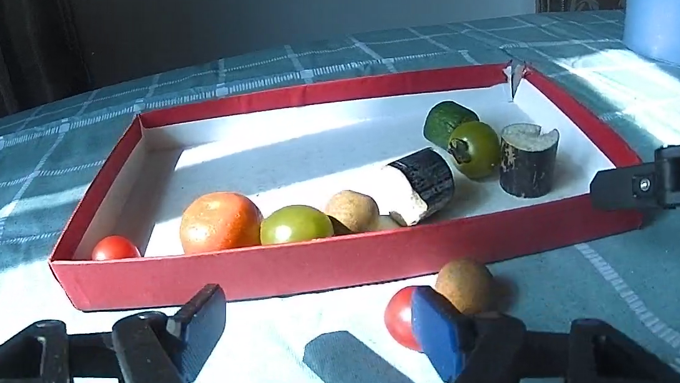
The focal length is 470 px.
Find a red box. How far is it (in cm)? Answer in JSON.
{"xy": [243, 137], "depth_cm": 36.2}
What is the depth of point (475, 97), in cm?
36.6
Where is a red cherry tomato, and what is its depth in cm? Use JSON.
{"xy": [399, 309], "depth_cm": 17.6}
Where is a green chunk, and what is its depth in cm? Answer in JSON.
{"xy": [448, 115], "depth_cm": 29.8}
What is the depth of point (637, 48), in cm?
49.1
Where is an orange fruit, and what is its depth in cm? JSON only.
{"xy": [215, 222], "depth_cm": 21.7}
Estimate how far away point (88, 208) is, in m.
0.25
